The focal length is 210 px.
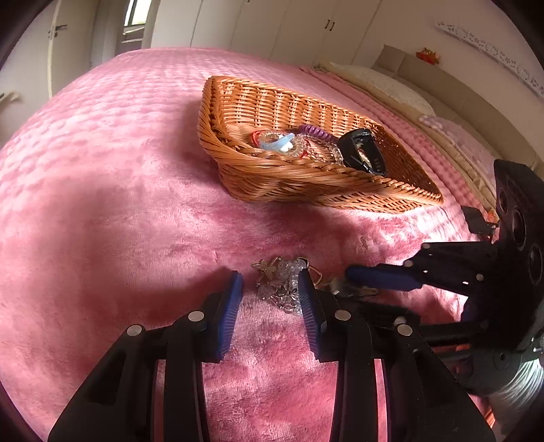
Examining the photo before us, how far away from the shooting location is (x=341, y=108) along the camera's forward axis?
0.27 meters

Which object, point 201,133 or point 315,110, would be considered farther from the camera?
point 315,110

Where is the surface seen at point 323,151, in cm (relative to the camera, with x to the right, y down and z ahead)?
(6.1, -8.8, 23.4)

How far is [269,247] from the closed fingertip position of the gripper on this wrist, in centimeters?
2.5

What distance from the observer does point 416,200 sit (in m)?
0.17

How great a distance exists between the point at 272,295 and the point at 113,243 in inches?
4.23

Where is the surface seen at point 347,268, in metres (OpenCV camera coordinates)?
(0.058, 0.033, 0.150)

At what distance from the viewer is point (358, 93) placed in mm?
905

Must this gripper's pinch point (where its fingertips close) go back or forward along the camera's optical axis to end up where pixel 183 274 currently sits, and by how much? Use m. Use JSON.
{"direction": "back", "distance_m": 0.019}

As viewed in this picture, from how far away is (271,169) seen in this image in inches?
4.30

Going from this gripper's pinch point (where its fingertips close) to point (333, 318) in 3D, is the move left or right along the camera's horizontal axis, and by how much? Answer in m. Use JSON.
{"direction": "right", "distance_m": 0.025}

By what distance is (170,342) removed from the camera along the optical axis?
0.06 m

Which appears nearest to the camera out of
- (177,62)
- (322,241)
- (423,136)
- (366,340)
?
(366,340)

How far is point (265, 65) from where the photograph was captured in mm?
743

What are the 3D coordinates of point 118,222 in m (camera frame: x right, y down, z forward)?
(-0.105, -0.002, 0.115)

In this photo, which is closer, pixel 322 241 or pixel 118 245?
pixel 118 245

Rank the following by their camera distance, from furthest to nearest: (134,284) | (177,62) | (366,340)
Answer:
(177,62) > (134,284) > (366,340)

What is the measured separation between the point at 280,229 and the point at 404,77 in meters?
1.88

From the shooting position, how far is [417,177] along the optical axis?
238mm

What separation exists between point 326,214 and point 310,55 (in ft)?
7.43

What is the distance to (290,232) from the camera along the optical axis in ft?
0.53

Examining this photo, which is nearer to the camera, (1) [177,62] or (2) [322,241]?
(2) [322,241]

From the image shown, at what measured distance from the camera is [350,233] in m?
0.18

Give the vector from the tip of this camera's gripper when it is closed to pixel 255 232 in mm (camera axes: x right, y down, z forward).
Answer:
(-11, -29, 20)

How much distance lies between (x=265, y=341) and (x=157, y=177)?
0.14 meters

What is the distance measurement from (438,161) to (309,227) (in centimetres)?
81.8

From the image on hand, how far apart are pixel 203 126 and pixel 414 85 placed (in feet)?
6.01
